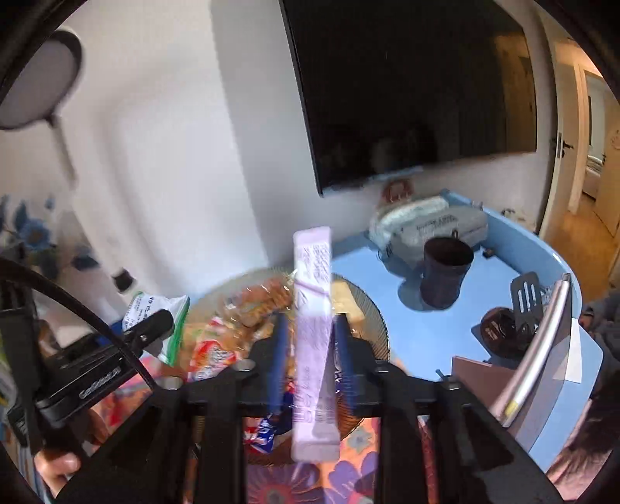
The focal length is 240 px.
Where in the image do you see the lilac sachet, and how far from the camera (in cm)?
(314,330), 11.8 cm

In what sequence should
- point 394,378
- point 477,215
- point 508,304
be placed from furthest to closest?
point 477,215 → point 508,304 → point 394,378

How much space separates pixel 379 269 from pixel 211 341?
1.028 ft

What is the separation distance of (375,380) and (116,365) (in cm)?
14.1

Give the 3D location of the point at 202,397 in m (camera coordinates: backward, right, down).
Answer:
(-0.066, -0.037, 0.048)

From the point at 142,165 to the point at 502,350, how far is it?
23.42 inches

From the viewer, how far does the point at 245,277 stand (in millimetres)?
338

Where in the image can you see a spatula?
(527, 295)

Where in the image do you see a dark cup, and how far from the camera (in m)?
[446, 271], 0.266 m

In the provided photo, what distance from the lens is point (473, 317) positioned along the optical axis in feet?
0.950

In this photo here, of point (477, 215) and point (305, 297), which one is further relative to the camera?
point (477, 215)

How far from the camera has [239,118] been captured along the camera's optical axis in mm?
316

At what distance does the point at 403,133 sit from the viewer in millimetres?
320

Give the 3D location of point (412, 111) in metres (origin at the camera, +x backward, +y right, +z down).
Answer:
(-0.305, 0.167, -0.239)

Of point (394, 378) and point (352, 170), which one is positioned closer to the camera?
point (394, 378)

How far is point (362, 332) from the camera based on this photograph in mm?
238

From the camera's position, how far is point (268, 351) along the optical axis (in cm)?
9.2

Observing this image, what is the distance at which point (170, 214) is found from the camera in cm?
35.0

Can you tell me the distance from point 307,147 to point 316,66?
0.505ft

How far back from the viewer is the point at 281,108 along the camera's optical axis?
328mm
